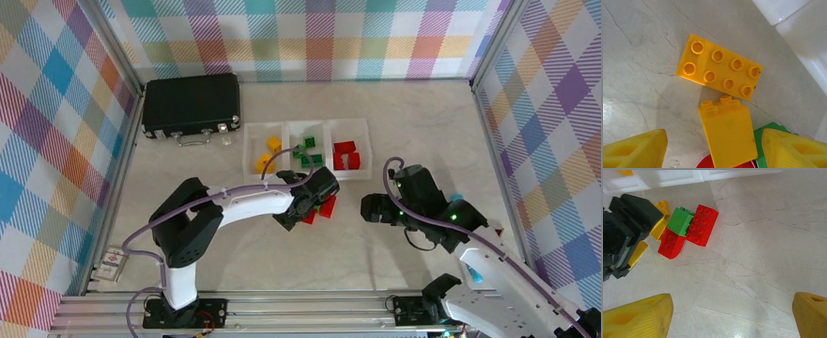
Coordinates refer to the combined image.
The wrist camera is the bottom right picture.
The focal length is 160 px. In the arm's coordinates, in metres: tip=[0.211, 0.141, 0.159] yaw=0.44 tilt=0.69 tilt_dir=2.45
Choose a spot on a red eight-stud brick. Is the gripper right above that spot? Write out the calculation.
Red eight-stud brick: at (702, 224)
Where the gripper would land: (765, 280)
Error right in the picture ~ -0.093 m
Error up in the picture ~ 0.089 m
Picture right, in the arm's axes = (cos(yaw), sin(yaw)) = (cos(0.44), sin(0.44)) = (0.905, 0.426)
Picture up, in the arm's axes = (-sin(yaw), cos(yaw)) = (-0.426, 0.905)
Move = error right * picture right + error up * picture up = -0.093 * (0.905, 0.426) + 0.089 * (-0.426, 0.905) = (-0.122, 0.041) m
New position = tip + move = (0.211, 0.141) + (-0.122, 0.041) = (0.089, 0.182) m
Length of the move = sqrt((-0.122)**2 + 0.041**2) = 0.129 m
Lined up (within 0.02 m)? 0.129 >= 0.02, so no
